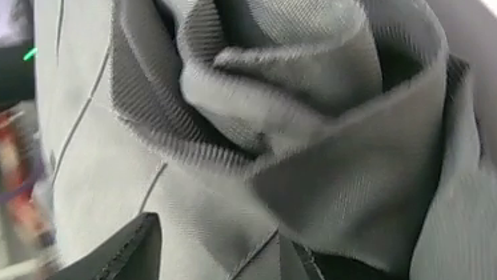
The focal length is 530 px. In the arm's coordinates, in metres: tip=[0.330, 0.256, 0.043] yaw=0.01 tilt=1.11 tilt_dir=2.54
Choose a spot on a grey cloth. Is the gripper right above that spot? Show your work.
Grey cloth: at (249, 82)
Going straight down, the gripper lands at: (222, 220)
Error right in the image ≈ 0.022 m
Error up in the image ≈ 0.044 m
Image right, in the arm's axes = (cos(yaw), sin(yaw)) = (cos(0.01), sin(0.01)) = (1.000, 0.010)
Image up, in the arm's axes = (-sin(yaw), cos(yaw)) = (-0.010, 1.000)
Move = error right · image right + error up · image up = 0.022 · (1.000, 0.010) + 0.044 · (-0.010, 1.000) = (0.022, 0.044) m
Goal = tip + move = (0.330, 0.256) + (0.022, 0.044) = (0.352, 0.300) m
Length of the move = √(0.022² + 0.044²) = 0.049 m
Lined up (within 0.02 m)? 0.049 ≥ 0.02, so no
